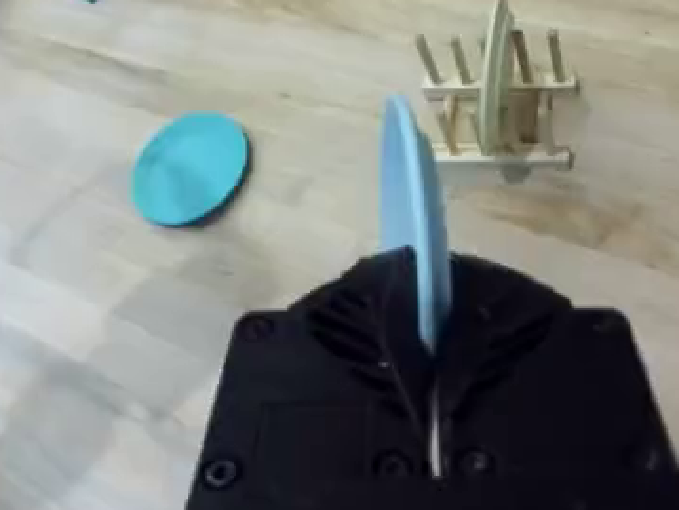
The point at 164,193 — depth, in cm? 63.7
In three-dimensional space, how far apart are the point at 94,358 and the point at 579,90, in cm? 44.6
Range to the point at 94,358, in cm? 59.9
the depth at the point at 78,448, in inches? 22.4
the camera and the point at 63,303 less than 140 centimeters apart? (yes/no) Yes.
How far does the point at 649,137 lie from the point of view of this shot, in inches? 19.3
